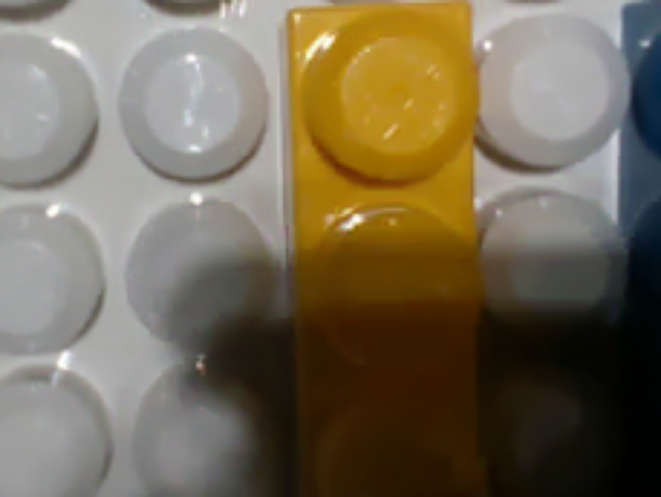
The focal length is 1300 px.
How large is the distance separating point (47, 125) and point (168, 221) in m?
0.028

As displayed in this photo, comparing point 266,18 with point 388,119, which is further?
point 266,18

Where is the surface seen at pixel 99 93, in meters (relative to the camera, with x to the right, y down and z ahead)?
(-0.043, -0.029, 0.240)

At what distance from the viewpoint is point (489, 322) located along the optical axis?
241mm

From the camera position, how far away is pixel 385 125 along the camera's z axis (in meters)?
0.219

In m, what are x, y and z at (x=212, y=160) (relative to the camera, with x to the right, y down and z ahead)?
(-0.021, -0.016, 0.232)

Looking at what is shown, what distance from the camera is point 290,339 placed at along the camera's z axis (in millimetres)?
240

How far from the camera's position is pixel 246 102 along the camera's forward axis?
0.761 ft

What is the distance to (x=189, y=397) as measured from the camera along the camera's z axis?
240mm

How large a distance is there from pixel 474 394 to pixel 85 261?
0.240ft

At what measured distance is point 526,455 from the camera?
0.239 m

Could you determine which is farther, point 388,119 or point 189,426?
point 189,426

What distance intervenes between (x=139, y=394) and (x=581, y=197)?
9.0cm

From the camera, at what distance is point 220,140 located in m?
0.231

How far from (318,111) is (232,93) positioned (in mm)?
19

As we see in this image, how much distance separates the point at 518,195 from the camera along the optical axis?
0.246 meters

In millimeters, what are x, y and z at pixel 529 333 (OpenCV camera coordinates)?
(36, 15, 242)

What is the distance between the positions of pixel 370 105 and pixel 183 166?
3.6 cm

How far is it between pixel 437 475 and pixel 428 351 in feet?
0.069

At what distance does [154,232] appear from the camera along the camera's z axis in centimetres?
23.5
